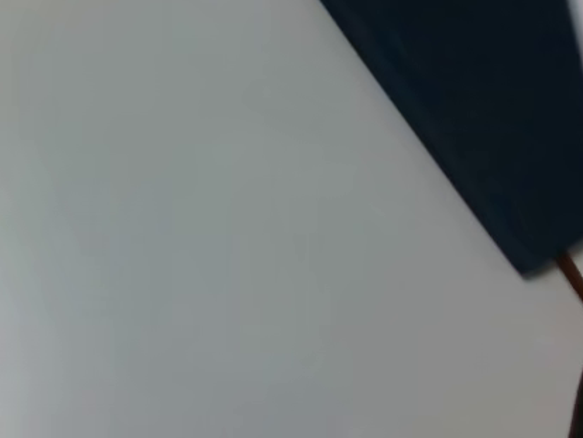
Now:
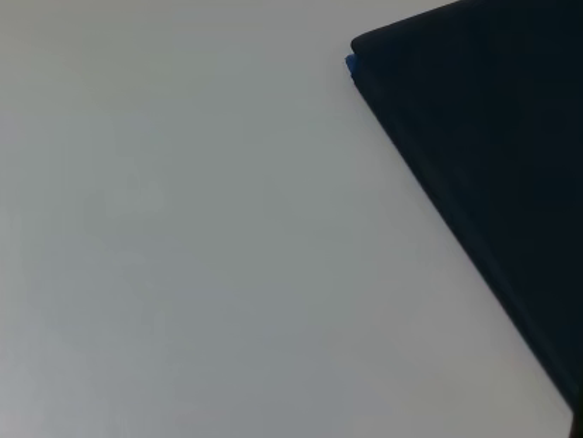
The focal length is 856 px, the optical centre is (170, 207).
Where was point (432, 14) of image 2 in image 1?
out of view
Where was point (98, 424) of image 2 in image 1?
[55, 344]
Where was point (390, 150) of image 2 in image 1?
[318, 13]
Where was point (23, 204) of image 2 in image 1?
out of view
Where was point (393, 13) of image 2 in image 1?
out of view
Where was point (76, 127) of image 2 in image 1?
out of view
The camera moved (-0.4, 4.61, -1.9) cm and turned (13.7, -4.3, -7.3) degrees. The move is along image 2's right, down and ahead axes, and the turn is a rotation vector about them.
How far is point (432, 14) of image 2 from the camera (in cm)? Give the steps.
In image 1: out of view, so can't triangulate
Depth by eye: about 45.2 cm
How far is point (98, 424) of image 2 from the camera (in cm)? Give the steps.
In image 1: (55, 344)
Lens distortion: small
With the camera's turn undone = (55, 344) rotated by (-13.7, 4.3, 7.3) degrees = (83, 551)
Disparity in y = 551 - 424 = 127 px
Pixels from centre = 551 - 207 = 344 px
Depth = (focal length * move down - pixels from centre * move ahead) / disparity = (856 * 4.61 - 344 * (-1.9)) / 127 = (3946.16 - (-653.6)) / 127 = 4599.76 / 127 = 36.2 cm
